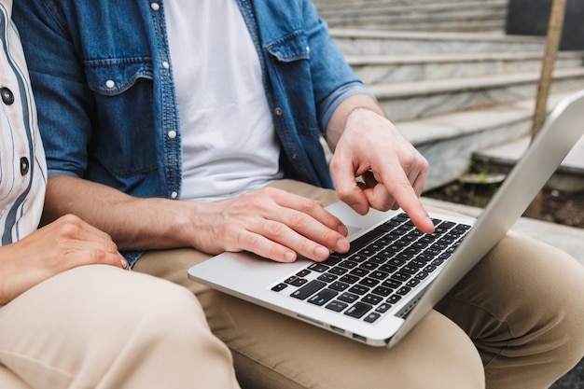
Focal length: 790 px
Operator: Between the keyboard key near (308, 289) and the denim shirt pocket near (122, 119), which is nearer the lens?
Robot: the keyboard key
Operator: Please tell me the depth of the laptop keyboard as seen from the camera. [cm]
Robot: 85 centimeters
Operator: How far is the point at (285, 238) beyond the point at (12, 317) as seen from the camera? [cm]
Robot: 13 centimeters
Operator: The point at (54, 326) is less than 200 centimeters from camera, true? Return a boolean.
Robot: true
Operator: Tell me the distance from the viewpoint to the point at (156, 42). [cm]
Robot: 102 centimeters
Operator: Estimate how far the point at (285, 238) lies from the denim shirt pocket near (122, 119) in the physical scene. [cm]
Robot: 30 centimeters
